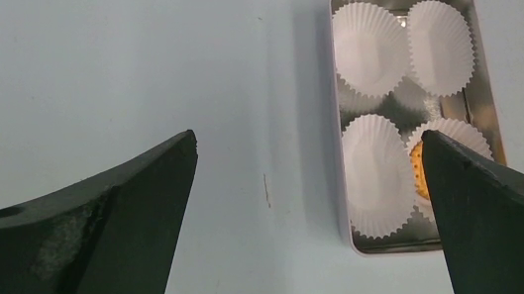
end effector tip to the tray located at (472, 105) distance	196mm
